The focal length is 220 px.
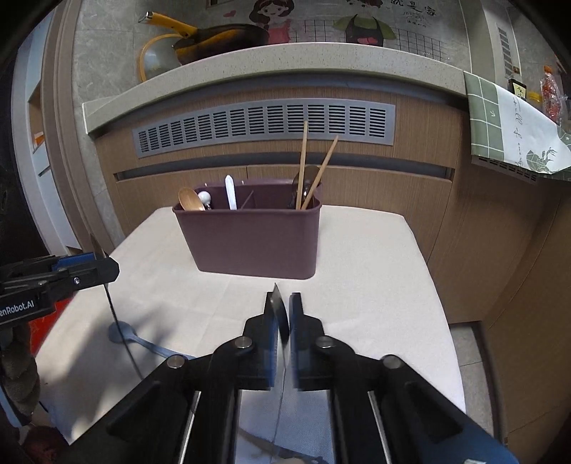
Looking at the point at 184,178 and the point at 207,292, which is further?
the point at 184,178

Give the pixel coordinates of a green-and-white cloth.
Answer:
(514,125)

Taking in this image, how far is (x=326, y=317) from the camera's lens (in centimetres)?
23.8

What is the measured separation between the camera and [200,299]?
269 millimetres

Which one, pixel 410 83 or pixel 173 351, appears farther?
pixel 410 83

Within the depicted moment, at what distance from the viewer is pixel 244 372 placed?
66 millimetres

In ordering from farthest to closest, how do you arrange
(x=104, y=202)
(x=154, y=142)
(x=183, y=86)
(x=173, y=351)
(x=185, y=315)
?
(x=104, y=202) → (x=154, y=142) → (x=183, y=86) → (x=185, y=315) → (x=173, y=351)

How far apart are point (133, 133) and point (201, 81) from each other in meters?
0.251

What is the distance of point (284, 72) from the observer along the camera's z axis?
0.986ft

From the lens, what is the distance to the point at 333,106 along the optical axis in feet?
1.083

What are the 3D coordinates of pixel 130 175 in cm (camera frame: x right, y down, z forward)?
(-44.5, -19.5, 50.0)

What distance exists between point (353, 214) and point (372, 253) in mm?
118

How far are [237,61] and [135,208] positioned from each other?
501 mm

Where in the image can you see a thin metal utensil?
(280, 314)

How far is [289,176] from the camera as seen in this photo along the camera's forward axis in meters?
0.426

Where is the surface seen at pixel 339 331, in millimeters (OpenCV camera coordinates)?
(60, 97, 221)

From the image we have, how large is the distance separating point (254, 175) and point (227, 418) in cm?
43.9

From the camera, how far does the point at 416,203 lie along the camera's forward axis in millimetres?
397

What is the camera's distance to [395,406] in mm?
47

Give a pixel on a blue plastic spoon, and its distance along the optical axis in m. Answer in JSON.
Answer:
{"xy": [127, 333], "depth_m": 0.209}
